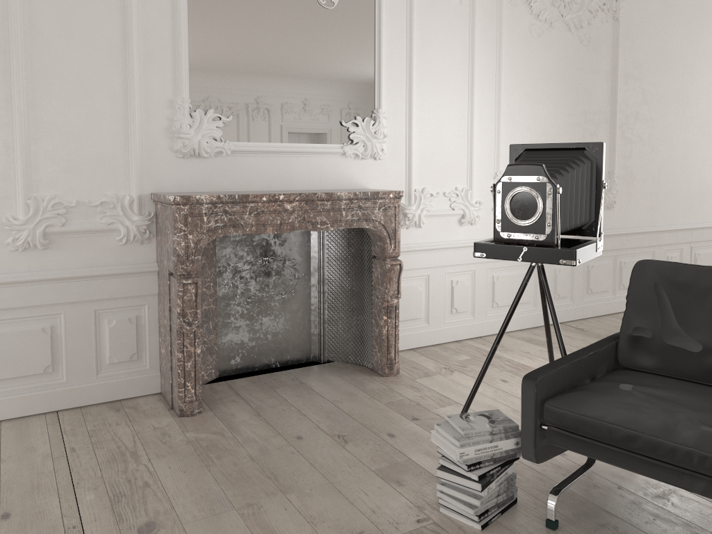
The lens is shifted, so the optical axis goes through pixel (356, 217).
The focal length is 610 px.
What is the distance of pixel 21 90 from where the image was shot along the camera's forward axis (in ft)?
10.9

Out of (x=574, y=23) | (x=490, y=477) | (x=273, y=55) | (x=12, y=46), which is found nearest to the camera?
(x=490, y=477)

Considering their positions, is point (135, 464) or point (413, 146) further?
point (413, 146)

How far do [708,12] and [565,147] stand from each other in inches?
171

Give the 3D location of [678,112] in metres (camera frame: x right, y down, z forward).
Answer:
(3.26, -1.06, 6.21)

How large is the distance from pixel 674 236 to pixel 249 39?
4768mm

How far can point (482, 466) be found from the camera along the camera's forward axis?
2.40 m

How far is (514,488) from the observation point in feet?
8.29

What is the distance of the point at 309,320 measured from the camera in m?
4.42

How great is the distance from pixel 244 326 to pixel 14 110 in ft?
6.27

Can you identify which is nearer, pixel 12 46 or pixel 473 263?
pixel 12 46

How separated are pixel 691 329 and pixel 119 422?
2.90 metres

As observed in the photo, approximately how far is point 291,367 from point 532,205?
2.19 metres

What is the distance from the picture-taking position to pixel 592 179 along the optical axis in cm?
321

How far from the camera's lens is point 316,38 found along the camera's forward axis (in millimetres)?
4181

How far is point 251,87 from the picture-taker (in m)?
3.98

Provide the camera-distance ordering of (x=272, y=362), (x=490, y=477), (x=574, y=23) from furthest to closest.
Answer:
(x=574, y=23), (x=272, y=362), (x=490, y=477)

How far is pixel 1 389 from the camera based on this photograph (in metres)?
3.38

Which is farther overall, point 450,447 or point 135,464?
point 135,464

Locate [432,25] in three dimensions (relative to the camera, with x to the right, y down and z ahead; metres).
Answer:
(0.57, -1.45, 4.64)

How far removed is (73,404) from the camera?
3548mm

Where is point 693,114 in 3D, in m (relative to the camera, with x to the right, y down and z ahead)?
(3.48, -1.07, 6.34)

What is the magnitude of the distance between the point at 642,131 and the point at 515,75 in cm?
171
